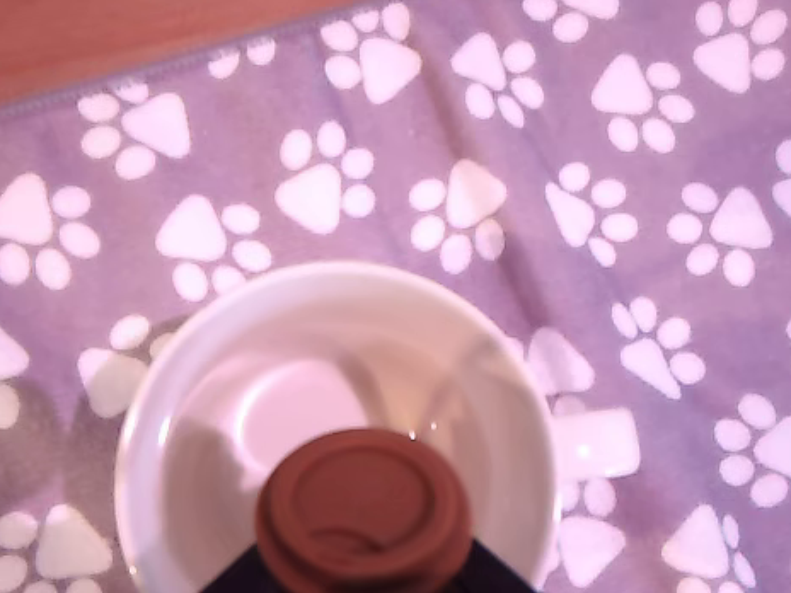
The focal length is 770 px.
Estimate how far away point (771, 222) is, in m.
0.239
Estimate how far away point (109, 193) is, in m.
0.220
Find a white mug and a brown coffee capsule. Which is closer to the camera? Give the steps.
White mug: pixel (391, 360), depth ≈ 17.1 cm
Brown coffee capsule: pixel (365, 532), depth ≈ 9.7 cm
Depths: 9.7 < 17.1
Closer: brown coffee capsule
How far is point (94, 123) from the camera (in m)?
0.223
